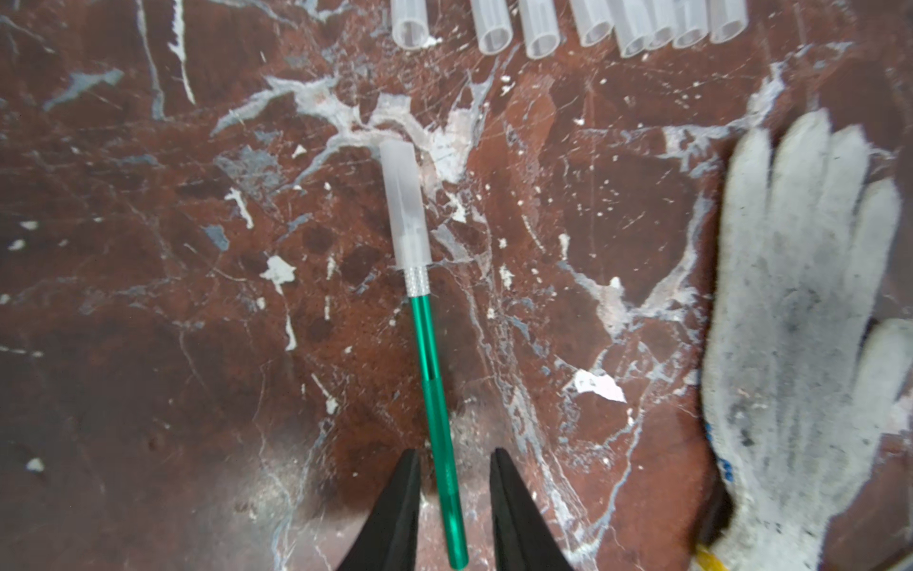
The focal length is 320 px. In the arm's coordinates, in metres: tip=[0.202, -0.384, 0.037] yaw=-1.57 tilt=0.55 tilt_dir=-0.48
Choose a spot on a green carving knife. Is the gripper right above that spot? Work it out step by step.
Green carving knife: pixel (429, 356)
Where the gripper would land: (439, 436)
Error right in the image ≈ -0.004 m
Error up in the image ≈ 0.028 m
Image right, in the arm's axes = (cos(yaw), sin(yaw)) = (cos(-1.57), sin(-1.57)) = (0.001, -1.000)
Image up, in the arm's axes = (-sin(yaw), cos(yaw)) = (1.000, 0.001)
Move = error right × image right + error up × image up = -0.004 × (0.001, -1.000) + 0.028 × (1.000, 0.001) = (0.028, 0.004) m
Goal = tip + move = (0.202, -0.384) + (0.028, 0.004) = (0.230, -0.380) m
Distance to move = √(0.028² + 0.004²) = 0.028 m
Lined up (within 0.02 m)? 0.028 ≥ 0.02, so no
